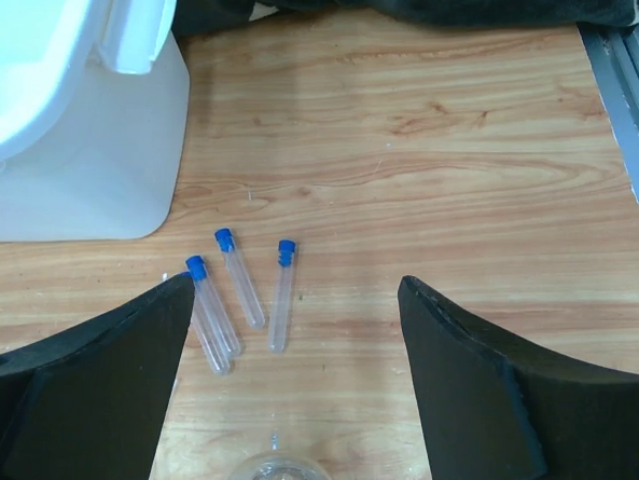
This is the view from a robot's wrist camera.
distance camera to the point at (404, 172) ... 35.1 centimetres
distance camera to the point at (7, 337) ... 32.8 centimetres
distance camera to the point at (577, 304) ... 30.7 centimetres
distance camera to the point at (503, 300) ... 31.2 centimetres
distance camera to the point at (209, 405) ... 30.2 centimetres
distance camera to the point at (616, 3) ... 35.3 centimetres
